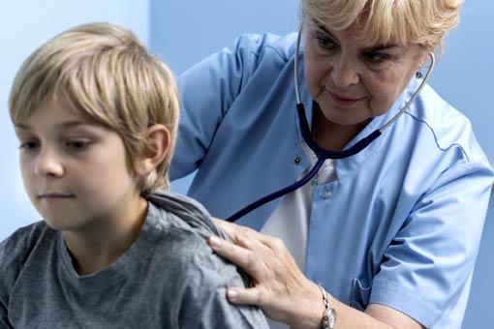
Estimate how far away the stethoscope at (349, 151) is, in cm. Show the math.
Endpoints: (301, 26), (227, 221)
Physical size ≈ 28.1 cm
Size in pixels = √((301 − 227)² + (221 − 26)²) = 209 px
Focal length ≈ 1310 px
Distance from the camera = focal length × physical size ÷ size in pixels = 1310 × 28.1 ÷ 209 = 176.1 cm
